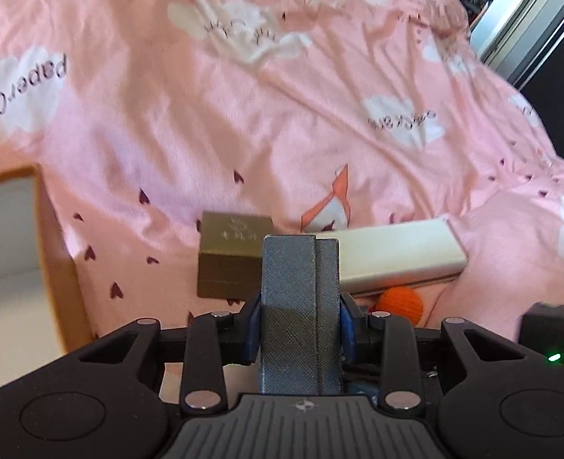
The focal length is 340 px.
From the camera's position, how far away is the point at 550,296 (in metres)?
0.236

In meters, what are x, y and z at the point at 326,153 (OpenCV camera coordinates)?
(0.048, -0.082, 0.362)

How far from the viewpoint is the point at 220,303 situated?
256 mm

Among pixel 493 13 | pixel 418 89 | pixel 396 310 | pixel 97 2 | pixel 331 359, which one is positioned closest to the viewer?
pixel 331 359

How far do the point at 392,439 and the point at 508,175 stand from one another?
1.743ft

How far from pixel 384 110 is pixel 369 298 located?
307mm

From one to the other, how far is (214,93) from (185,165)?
115 millimetres

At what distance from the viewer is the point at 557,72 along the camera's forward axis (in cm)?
125.5

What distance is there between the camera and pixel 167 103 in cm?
31.2

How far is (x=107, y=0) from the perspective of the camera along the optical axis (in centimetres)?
30.6

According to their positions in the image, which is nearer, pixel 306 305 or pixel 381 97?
pixel 306 305

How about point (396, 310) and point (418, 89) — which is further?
point (418, 89)

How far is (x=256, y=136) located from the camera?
1.170 feet

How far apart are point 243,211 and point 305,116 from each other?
15.1 centimetres

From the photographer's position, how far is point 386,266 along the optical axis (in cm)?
28.7

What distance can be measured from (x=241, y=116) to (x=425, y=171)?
0.243 metres

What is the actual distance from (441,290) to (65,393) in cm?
30.8

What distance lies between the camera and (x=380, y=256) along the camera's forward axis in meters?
0.295

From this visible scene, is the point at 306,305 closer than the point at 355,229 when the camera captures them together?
Yes

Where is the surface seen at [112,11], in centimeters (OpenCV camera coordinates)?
(-20.6, -25.2, 30.4)

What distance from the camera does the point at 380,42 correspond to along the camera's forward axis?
2.048 feet

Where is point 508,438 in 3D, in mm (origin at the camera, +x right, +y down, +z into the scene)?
(39, 38, 42)

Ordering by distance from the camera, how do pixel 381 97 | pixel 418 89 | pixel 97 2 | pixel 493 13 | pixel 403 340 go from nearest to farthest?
pixel 403 340
pixel 97 2
pixel 381 97
pixel 418 89
pixel 493 13
